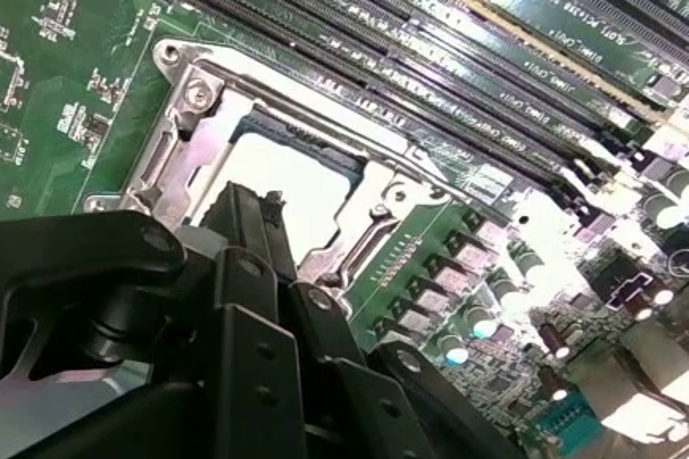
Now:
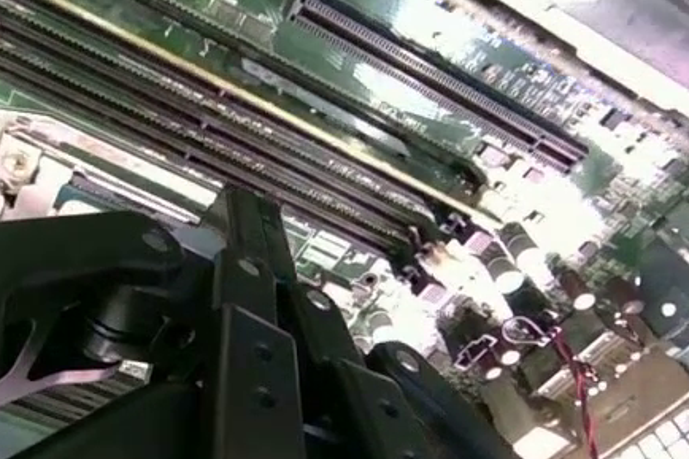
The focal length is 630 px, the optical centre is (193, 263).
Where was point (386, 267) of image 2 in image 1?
[547, 202]
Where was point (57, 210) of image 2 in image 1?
[230, 144]
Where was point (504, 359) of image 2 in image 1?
[656, 299]
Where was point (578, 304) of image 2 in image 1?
out of view
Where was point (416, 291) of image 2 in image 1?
[586, 222]
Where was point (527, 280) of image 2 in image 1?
[681, 219]
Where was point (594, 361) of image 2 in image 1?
out of view
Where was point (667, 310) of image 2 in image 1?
out of view
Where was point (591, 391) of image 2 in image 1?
out of view
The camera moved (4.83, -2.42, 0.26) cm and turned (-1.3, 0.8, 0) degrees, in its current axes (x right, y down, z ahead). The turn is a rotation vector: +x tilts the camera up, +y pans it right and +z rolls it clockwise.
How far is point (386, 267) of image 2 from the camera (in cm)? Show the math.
Same point in image 1: (547, 202)
Lens distortion: small
Without the rotation = (547, 202) rotated by (1.3, -0.8, 0) degrees = (536, 188)
Shift in x = 536 - 386 = 150 px
Pixels from centre = 536 - 193 = 343 px
Depth = (focal length · move right - pixels from centre · move ahead) / shift = (630 · 4.83 - 343 · 0.26) / 150 = (3042.9 - 89.18) / 150 = 2953.72 / 150 = 19.7 cm
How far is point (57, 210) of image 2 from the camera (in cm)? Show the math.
Same point in image 1: (230, 144)
Lens distortion: small
Without the rotation = (230, 144) rotated by (1.3, -0.8, 0) degrees = (221, 129)
Shift in x = 221 - 57 = 164 px
Pixels from centre = 221 - 193 = 28 px
Depth = (focal length · move right - pixels from centre · move ahead) / shift = (630 · 4.83 - 28 · 0.26) / 164 = (3042.9 - 7.28) / 164 = 3035.62 / 164 = 18.5 cm
